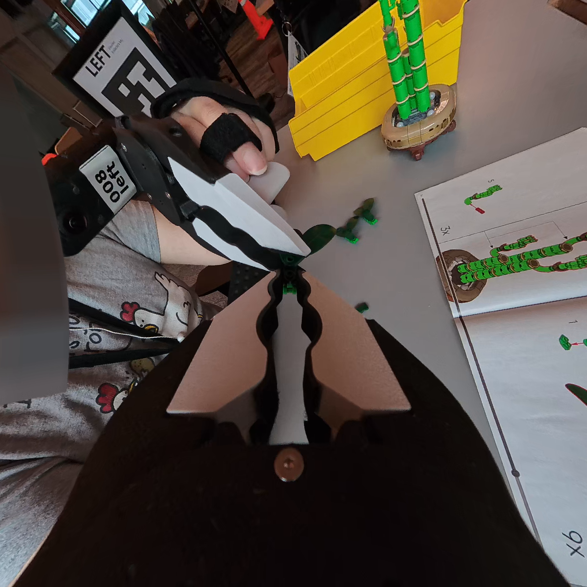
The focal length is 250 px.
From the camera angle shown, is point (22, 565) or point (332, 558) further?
point (22, 565)

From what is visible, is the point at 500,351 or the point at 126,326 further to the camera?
the point at 126,326

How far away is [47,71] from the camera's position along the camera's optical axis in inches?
179.78

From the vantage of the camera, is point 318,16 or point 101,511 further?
point 318,16

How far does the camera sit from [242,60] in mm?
3986

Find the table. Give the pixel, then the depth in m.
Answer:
[397,270], 0.323 m

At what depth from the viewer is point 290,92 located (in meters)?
1.310

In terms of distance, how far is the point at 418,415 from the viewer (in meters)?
0.063

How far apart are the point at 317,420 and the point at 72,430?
0.281 m

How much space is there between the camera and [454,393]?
0.238 metres

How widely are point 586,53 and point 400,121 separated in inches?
8.94

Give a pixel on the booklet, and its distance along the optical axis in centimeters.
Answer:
(524, 317), 23.1 centimeters

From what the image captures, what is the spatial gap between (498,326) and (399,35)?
2.012 feet

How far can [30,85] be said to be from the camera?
14.090ft

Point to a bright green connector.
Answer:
(288, 288)

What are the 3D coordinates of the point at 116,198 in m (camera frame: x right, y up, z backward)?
(-0.136, 0.073, -0.189)

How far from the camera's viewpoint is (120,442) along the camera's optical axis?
0.058 metres

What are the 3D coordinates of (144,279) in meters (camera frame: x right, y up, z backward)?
(-0.242, 0.022, -0.400)

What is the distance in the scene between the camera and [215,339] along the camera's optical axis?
3.41 inches

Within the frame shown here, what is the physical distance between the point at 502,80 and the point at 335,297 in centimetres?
49.6
